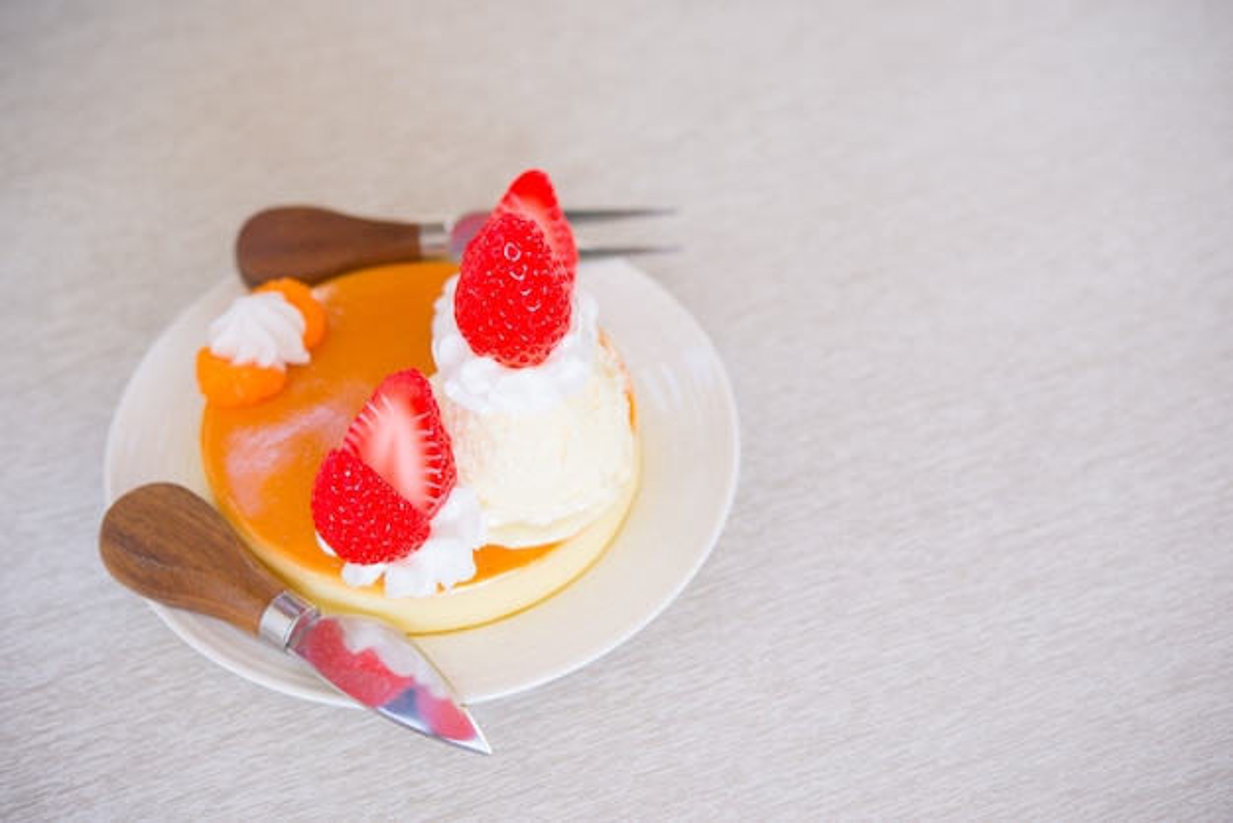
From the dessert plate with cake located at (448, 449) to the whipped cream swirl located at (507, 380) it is 1.0 inches.
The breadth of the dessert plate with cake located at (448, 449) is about 6.9 inches.
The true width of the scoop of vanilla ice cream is 2.0 inches.
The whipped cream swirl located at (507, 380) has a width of 1.7 inches.
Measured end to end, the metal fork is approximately 5.5 inches.
